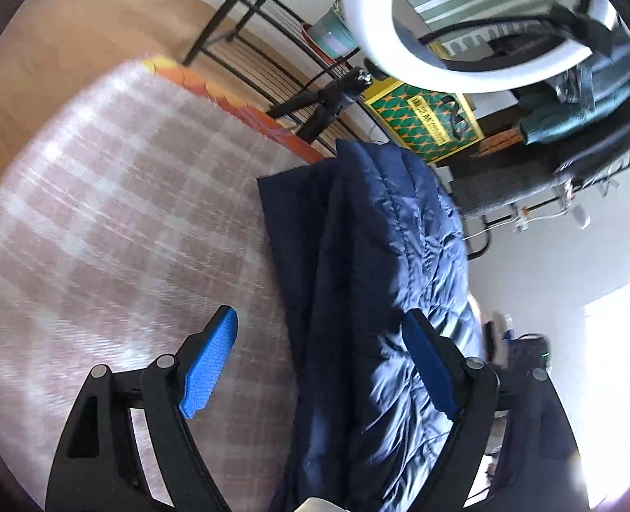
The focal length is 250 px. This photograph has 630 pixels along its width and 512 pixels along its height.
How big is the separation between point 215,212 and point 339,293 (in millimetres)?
85

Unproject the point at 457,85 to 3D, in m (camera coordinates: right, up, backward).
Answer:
(0.141, 0.165, -0.177)

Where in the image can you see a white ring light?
[472,66]

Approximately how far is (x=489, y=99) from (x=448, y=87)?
94.3 centimetres

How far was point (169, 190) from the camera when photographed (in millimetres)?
119

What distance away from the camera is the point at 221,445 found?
9.9 centimetres

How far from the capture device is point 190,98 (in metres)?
0.142

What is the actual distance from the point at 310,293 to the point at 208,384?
92 mm

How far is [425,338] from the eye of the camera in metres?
0.092

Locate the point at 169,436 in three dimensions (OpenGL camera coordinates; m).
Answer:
(-0.035, -0.045, -0.043)

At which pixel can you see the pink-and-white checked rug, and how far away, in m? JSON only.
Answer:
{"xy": [109, 214], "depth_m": 0.092}

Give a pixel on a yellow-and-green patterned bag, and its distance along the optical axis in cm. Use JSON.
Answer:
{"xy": [427, 120], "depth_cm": 63.7}

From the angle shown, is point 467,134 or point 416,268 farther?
point 467,134

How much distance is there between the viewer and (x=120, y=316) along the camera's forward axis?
3.41 inches

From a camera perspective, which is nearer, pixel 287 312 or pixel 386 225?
pixel 386 225

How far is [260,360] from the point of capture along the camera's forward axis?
0.435 feet

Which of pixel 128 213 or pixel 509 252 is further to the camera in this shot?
pixel 509 252

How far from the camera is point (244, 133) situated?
16.9 cm

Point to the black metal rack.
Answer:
[210, 29]

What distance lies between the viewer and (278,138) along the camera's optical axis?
0.647ft

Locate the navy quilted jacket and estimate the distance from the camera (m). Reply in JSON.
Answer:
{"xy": [381, 272], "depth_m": 0.127}

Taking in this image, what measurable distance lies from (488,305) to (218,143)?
1.675 metres
